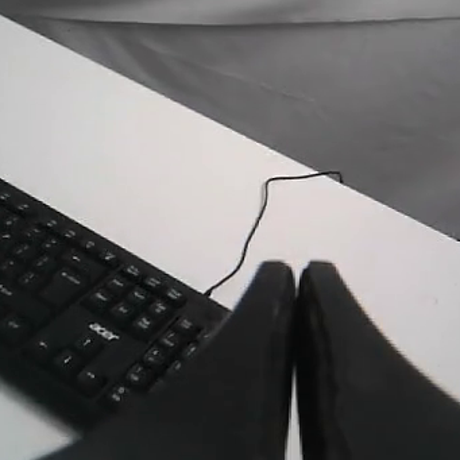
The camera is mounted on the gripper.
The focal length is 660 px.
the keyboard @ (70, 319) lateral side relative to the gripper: left
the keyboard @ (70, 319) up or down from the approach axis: down
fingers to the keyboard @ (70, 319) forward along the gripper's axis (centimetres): 30
